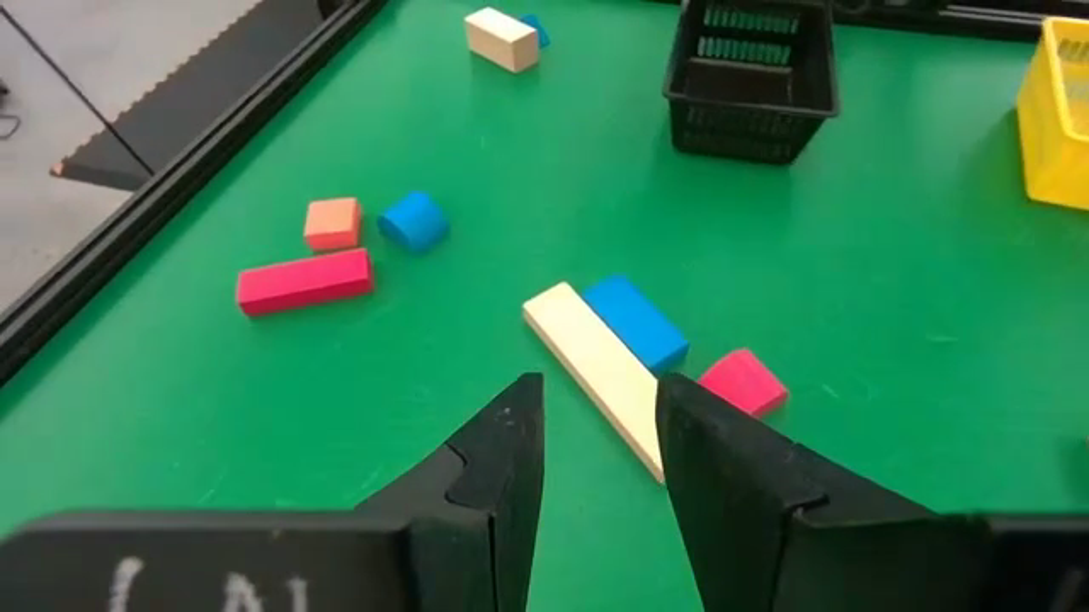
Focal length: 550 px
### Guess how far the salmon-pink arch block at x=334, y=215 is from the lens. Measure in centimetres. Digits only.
35.2

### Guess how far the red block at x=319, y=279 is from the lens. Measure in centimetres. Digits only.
32.2

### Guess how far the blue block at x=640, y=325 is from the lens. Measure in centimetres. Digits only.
29.6

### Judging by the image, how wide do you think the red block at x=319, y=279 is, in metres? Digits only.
0.027

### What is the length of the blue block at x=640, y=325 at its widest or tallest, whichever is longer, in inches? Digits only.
2.4

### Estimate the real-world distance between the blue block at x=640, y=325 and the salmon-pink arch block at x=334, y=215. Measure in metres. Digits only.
0.207

